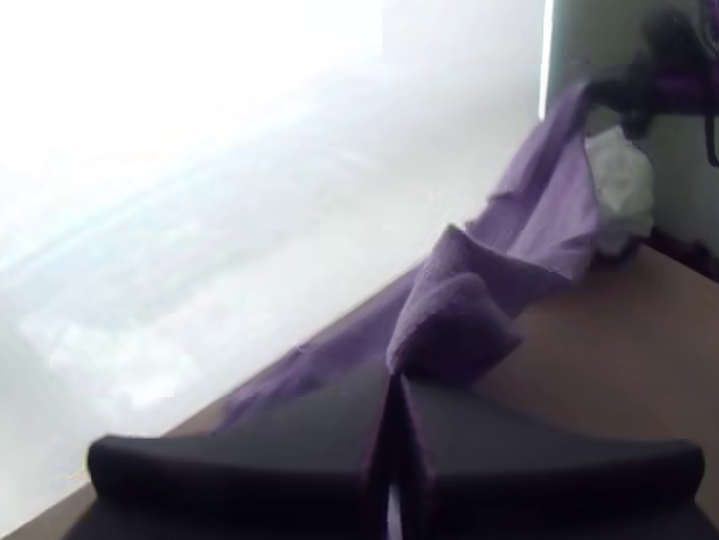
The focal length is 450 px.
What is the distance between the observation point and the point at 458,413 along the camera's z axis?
66 millimetres

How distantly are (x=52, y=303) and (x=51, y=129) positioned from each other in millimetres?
240

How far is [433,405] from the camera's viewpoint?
0.072 m

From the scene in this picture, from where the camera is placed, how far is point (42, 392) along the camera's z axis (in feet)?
1.824

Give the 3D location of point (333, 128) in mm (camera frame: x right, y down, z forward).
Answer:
(-45, -231, 709)

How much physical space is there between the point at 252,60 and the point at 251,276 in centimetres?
35.5

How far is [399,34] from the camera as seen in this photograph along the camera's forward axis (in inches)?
27.21

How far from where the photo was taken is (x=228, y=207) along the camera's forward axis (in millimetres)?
657

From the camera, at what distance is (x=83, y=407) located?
62.4 cm

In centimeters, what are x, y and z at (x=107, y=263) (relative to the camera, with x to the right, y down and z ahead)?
(-35.5, -0.7, 55.9)

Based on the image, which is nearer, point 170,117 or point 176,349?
point 170,117

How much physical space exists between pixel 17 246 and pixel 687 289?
1.020 metres

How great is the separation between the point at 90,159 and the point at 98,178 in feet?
0.096

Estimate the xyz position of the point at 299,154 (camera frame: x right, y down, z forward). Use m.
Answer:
(-0.097, -0.183, 0.694)

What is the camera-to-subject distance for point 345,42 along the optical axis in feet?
2.093

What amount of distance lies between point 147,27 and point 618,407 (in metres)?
0.762

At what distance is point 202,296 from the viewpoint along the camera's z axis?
70.0 centimetres

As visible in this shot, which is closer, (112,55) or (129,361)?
(112,55)

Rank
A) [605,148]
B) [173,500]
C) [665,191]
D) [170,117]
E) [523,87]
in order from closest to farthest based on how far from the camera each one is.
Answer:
[173,500] → [170,117] → [605,148] → [523,87] → [665,191]

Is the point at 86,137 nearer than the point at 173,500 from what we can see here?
No

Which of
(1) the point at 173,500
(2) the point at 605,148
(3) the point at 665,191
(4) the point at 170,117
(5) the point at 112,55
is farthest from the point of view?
(3) the point at 665,191

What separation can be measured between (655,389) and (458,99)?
0.664 meters

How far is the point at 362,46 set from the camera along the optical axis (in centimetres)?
65.8
